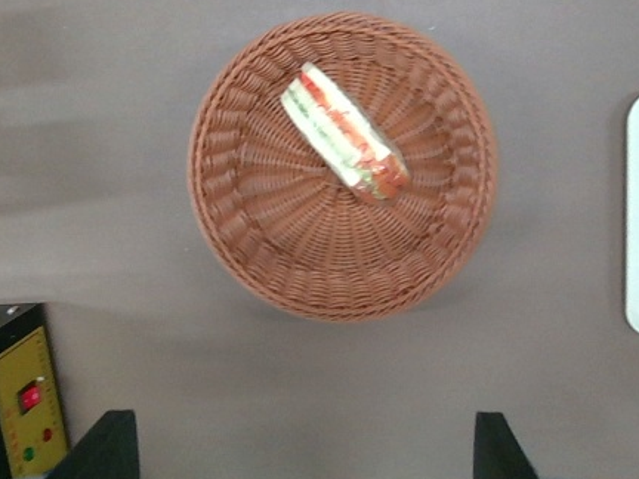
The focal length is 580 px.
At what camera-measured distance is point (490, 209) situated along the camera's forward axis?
539 mm

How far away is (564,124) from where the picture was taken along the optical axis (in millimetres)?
570

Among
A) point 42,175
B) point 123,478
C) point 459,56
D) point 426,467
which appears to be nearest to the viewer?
point 123,478

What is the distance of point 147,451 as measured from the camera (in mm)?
691

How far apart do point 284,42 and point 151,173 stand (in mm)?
203

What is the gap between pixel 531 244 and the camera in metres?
0.600

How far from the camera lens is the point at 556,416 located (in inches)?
25.25

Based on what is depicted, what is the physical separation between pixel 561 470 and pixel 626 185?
13.38 inches

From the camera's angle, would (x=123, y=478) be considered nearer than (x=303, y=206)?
Yes

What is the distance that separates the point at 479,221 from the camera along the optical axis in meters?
0.541

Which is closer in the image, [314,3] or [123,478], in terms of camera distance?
[123,478]

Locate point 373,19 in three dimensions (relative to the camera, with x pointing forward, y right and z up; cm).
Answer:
(51.0, 4.9, 19.7)

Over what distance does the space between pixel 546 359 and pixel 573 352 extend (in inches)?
1.19

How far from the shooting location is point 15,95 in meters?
0.608

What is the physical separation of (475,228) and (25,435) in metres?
0.502

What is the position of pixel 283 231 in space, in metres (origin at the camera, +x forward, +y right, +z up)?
(0.605, -0.037, 0.009)

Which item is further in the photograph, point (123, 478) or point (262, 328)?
point (262, 328)

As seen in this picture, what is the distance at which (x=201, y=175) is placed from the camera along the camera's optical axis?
55.9 centimetres

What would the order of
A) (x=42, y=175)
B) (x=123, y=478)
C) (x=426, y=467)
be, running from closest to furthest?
(x=123, y=478), (x=42, y=175), (x=426, y=467)

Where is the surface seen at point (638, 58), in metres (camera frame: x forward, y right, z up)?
(0.550, 0.318, 0.181)

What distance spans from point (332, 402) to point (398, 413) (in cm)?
7.7

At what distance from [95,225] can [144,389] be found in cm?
19.6

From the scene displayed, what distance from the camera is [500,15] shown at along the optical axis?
0.552 meters
